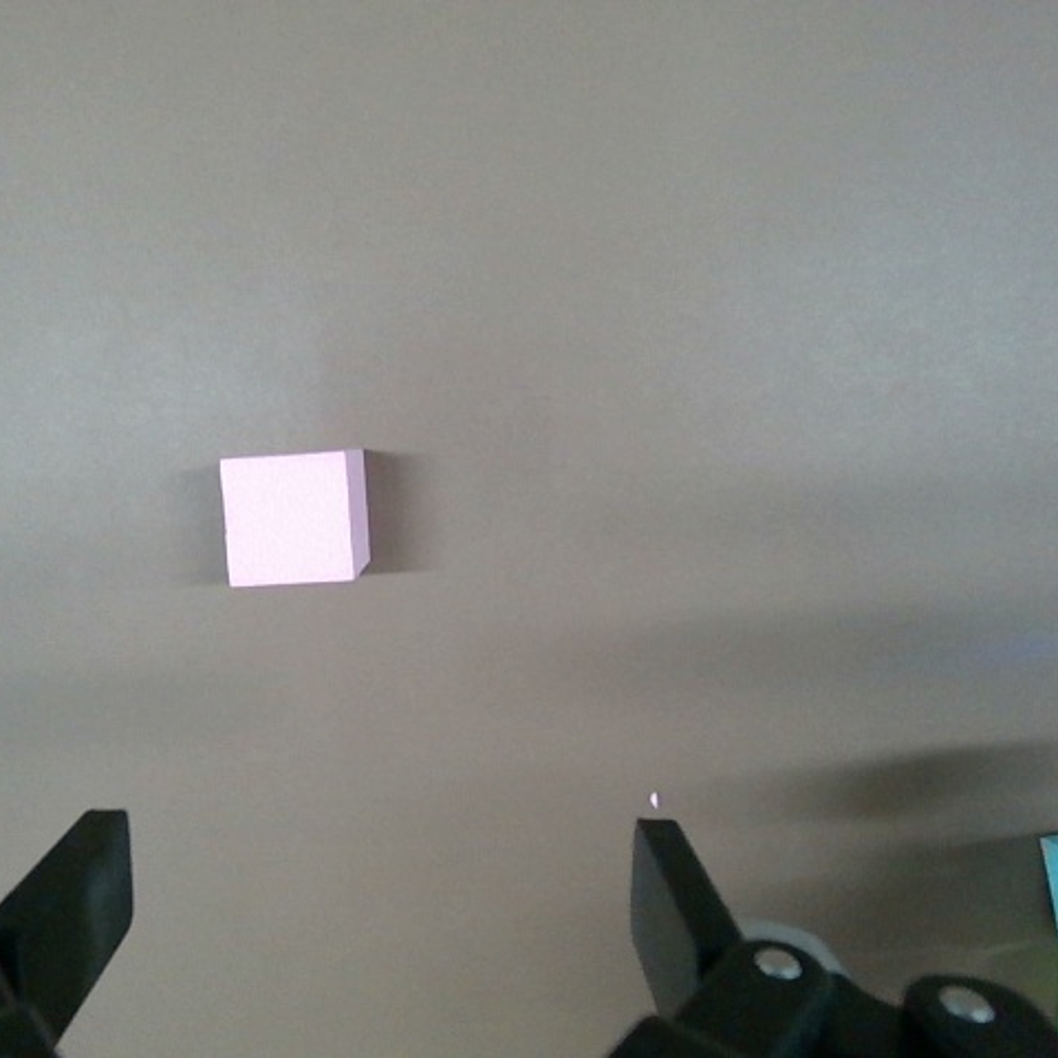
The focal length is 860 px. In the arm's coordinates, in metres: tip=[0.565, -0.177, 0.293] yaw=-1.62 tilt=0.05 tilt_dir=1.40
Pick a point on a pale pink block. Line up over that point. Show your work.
Pale pink block: pixel (294, 508)
Where the gripper would land: (445, 608)
Error right in the picture ~ -0.067 m
Error up in the picture ~ 0.058 m
Picture right, in the arm's axes = (cos(yaw), sin(yaw)) = (cos(-1.62), sin(-1.62)) = (-0.049, -0.999)
Picture up, in the arm's axes = (-sin(yaw), cos(yaw)) = (0.999, -0.049)
Move = error right * picture right + error up * picture up = -0.067 * (-0.049, -0.999) + 0.058 * (0.999, -0.049) = (0.061, 0.064) m
Target = tip + move = (0.565, -0.177) + (0.061, 0.064) = (0.626, -0.113) m
Length of the move = sqrt(0.061**2 + 0.064**2) = 0.088 m
Lined up to begin with (within 0.02 m)? 0.088 >= 0.02, so no
